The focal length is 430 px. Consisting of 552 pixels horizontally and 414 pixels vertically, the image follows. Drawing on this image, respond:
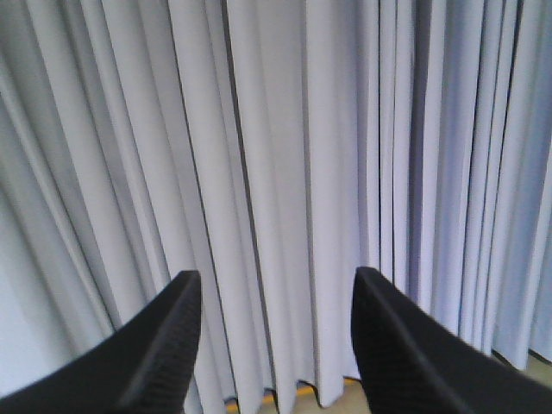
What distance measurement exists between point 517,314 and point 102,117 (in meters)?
1.25

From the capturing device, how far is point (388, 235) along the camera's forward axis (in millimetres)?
1072

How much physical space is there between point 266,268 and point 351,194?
0.28 metres

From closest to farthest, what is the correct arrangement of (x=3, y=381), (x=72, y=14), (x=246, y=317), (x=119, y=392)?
(x=119, y=392), (x=72, y=14), (x=3, y=381), (x=246, y=317)

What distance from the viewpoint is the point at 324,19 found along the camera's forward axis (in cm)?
84.3

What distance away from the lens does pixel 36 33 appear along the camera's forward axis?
2.488 ft

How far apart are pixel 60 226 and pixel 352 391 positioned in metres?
0.99

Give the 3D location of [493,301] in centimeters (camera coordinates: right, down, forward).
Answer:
(61.1, 30.6, 122.1)

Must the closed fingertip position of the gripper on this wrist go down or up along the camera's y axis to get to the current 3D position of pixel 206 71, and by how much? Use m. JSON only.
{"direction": "up", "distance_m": 0.270}

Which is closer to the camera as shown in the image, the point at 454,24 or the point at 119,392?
the point at 119,392

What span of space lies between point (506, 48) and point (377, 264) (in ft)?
1.89

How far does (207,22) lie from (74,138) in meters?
0.34

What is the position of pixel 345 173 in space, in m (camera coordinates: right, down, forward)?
(0.164, -0.047, 1.028)

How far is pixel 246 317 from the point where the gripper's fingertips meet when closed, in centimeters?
104.2

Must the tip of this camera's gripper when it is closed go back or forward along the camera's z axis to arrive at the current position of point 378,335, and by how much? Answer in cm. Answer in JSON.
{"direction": "back", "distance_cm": 2.4}

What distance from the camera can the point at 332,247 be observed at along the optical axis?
1072 mm

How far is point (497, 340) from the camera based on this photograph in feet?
4.39

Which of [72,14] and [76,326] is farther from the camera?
[76,326]

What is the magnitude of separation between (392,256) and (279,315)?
330 mm

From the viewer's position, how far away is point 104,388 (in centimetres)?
6.5

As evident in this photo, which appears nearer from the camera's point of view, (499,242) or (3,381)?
(3,381)

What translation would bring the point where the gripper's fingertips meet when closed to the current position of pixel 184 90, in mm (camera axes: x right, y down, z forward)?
(-186, -234, 733)

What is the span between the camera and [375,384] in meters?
0.10

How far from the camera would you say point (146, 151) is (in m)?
0.85

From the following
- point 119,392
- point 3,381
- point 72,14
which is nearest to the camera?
point 119,392

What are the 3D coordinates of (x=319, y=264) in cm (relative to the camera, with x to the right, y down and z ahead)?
(10.7, 18.1, 108.7)

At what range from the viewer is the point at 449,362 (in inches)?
2.88
